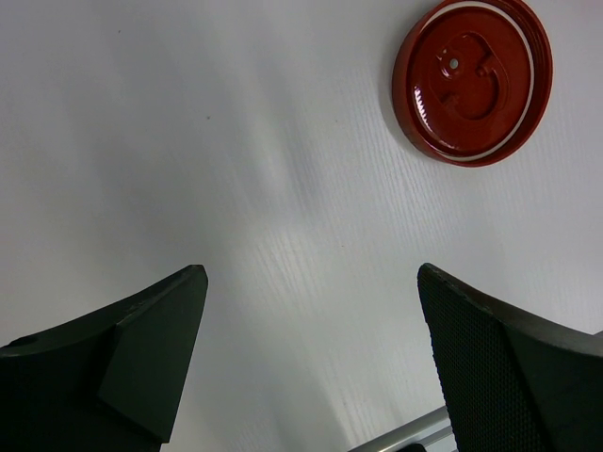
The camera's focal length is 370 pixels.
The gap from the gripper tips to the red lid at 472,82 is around 8 inches.
